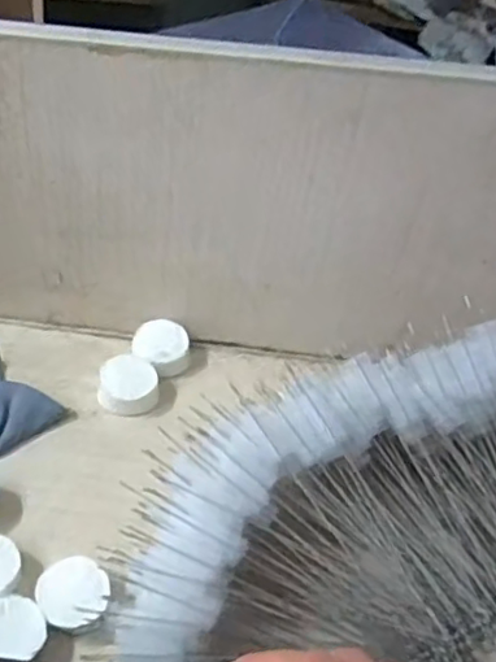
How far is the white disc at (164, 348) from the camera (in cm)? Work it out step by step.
Edge pixels: (130, 348), (190, 348)
Physical span ≈ 5.2 cm
Apparent span = 190 − 130 = 60 px
Focal length ≈ 750 px
Distance = focal length × physical span / apparent span = 750 × 5.2 / 60 = 65.0 cm
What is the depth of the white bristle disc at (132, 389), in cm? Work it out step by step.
Edge pixels: (128, 353), (128, 416)
Physical span ≈ 5.3 cm
Apparent span = 416 − 353 = 63 px
Distance = focal length × physical span / apparent span = 750 × 5.3 / 63 = 63.1 cm
